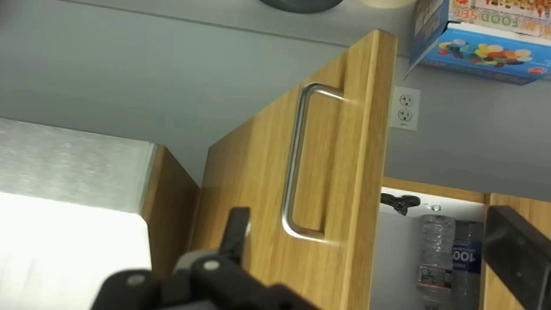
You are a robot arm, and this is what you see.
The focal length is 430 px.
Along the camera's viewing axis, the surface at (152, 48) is one hundred fourteen centimetres out.
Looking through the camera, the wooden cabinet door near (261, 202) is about forty-two centimetres away.
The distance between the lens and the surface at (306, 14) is one hundred eighteen centimetres.
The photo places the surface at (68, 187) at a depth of forty-three centimetres.
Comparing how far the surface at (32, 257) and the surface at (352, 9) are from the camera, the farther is the surface at (352, 9).
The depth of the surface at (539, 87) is one hundred thirteen centimetres.
